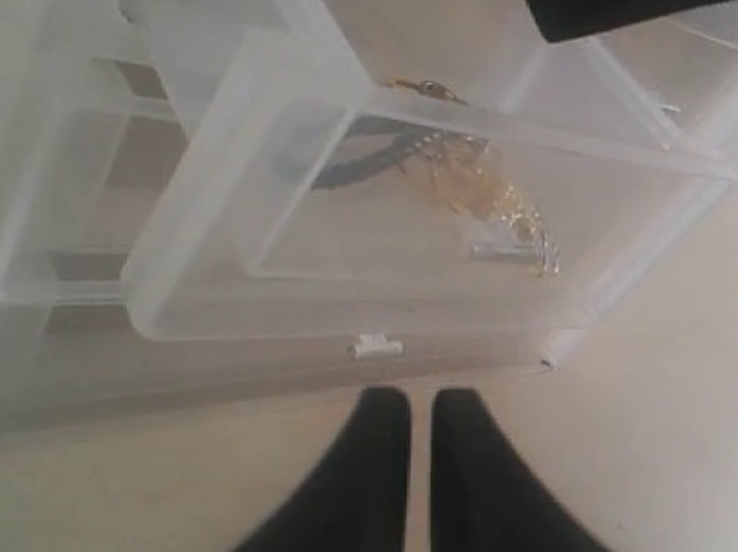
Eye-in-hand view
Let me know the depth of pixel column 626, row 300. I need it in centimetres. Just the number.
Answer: 68.0
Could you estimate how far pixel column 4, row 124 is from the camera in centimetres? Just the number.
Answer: 27.1
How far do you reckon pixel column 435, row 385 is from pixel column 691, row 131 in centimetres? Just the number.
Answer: 18.5
